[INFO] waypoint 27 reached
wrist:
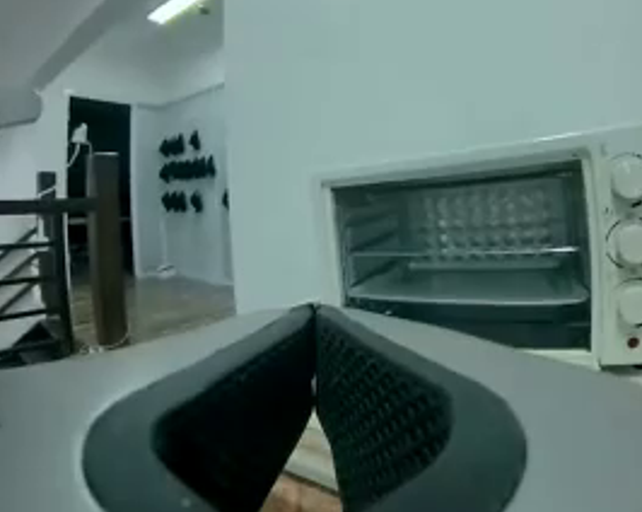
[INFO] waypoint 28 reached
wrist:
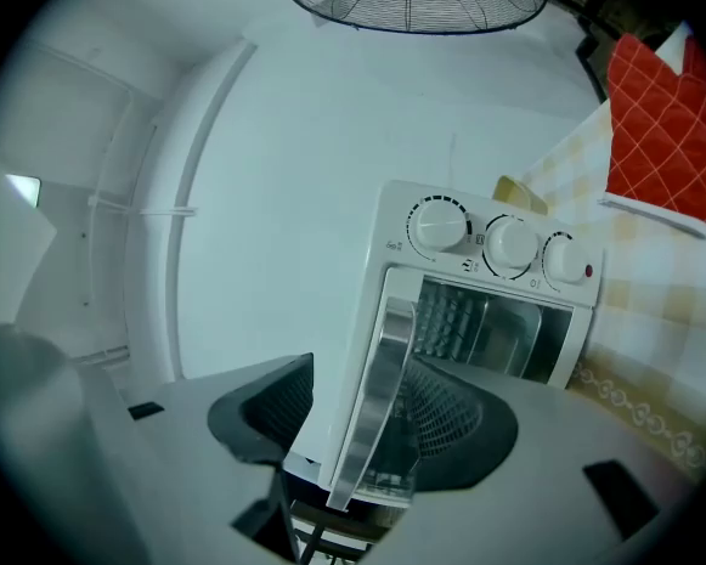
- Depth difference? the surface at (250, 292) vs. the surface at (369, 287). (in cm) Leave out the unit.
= 50.5
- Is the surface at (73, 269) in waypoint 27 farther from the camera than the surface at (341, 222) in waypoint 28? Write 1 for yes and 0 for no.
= 1
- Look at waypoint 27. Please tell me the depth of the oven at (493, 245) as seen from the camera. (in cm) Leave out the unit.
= 61.5
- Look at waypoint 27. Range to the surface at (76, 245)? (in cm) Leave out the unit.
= 342.9
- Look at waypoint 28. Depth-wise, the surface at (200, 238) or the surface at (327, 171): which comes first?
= surface at (327, 171)
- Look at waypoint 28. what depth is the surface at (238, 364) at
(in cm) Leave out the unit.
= 71.3
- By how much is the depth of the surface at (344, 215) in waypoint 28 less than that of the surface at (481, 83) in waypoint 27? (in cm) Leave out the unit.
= 13.1
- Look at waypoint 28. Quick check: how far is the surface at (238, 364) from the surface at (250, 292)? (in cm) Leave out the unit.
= 34.6
